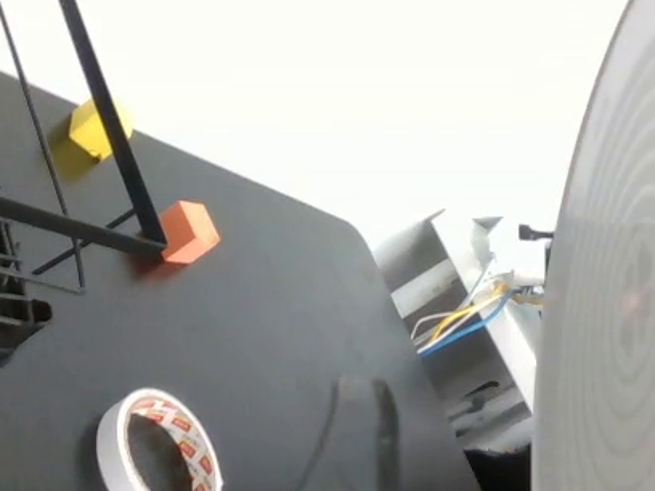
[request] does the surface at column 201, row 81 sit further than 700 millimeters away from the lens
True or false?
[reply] true
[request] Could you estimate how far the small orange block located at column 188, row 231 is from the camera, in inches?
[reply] Close to 30.8 inches.
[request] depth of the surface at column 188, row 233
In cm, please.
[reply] It's roughly 78.1 centimeters from the lens.
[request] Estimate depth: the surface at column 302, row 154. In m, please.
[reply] Somewhere near 1.019 meters.
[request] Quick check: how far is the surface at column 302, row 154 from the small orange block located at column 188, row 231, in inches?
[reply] They're about 10.5 inches apart.
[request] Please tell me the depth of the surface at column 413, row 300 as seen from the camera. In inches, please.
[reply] 50.4 inches.
